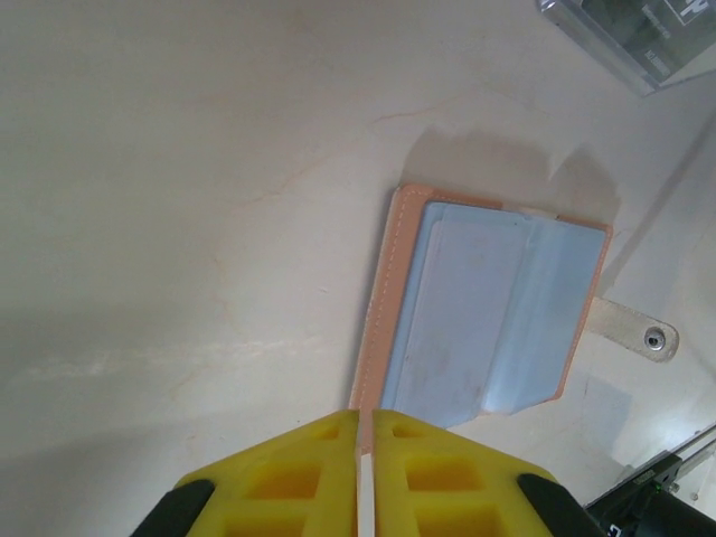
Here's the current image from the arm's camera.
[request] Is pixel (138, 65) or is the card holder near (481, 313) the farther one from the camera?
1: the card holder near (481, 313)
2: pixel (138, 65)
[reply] 1
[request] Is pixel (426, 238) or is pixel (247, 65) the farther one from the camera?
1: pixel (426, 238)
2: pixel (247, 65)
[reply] 1
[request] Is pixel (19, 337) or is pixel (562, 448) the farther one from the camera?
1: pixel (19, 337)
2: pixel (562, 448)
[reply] 2
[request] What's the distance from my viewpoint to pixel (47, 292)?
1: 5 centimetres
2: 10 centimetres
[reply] 2
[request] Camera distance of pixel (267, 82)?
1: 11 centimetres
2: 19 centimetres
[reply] 1
